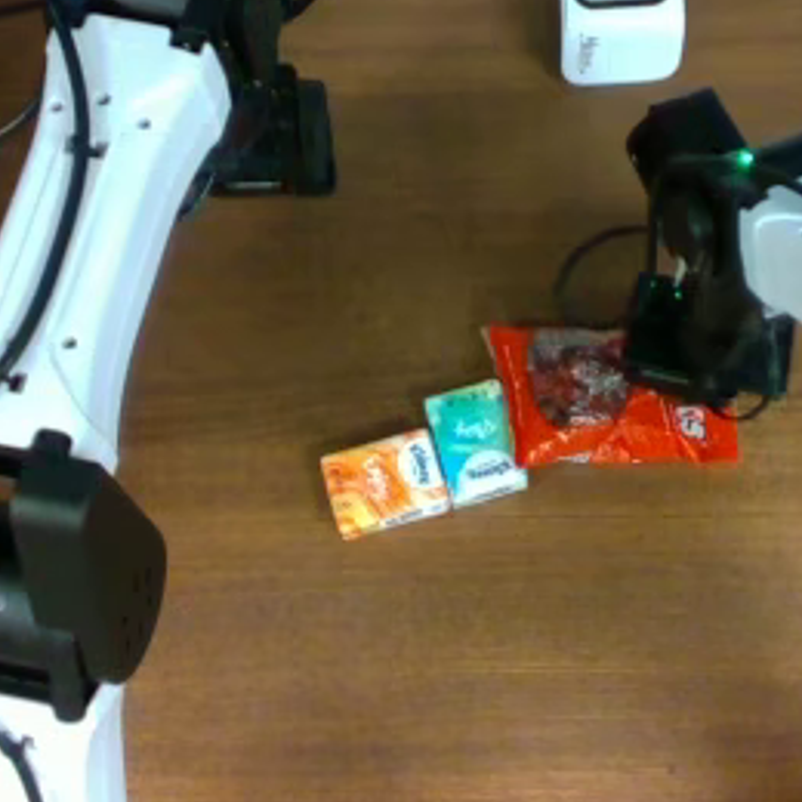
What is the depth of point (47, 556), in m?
0.49
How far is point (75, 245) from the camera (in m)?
0.52
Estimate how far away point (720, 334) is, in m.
0.81
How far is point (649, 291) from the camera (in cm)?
86.5
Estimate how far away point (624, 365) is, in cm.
84.9
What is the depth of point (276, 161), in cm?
74.9
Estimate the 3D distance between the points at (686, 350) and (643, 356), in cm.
2.8
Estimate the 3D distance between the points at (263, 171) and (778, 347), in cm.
32.8
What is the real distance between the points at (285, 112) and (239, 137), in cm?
6.8
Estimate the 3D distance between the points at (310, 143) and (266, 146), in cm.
3.4
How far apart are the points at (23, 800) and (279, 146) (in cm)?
34.9
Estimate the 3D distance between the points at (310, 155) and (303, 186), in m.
0.02
